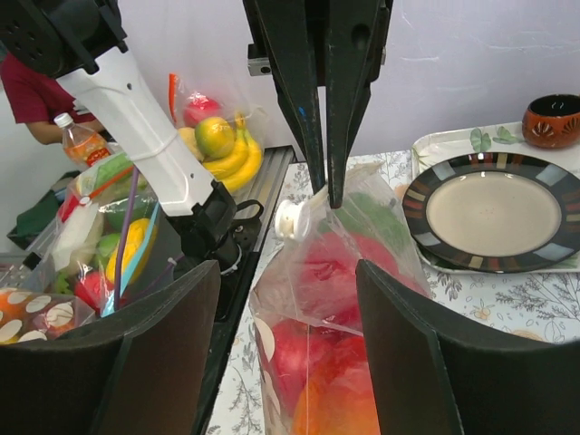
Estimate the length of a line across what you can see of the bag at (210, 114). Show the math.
Actual size ≈ 24.9 cm
Edges: (171, 74), (260, 166)
Size in the image = √((260 − 171)² + (166 − 74)²) = 128 px
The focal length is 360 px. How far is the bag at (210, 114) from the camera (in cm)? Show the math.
Depth = focal length × actual size / size in the image = 360 × 24.9 / 128 = 70.0 cm
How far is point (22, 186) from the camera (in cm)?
214.2
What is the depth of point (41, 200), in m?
2.21
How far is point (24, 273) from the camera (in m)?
0.72
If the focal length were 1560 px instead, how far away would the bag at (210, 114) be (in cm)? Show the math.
Depth = focal length × actual size / size in the image = 1560 × 24.9 / 128 = 303.5 cm
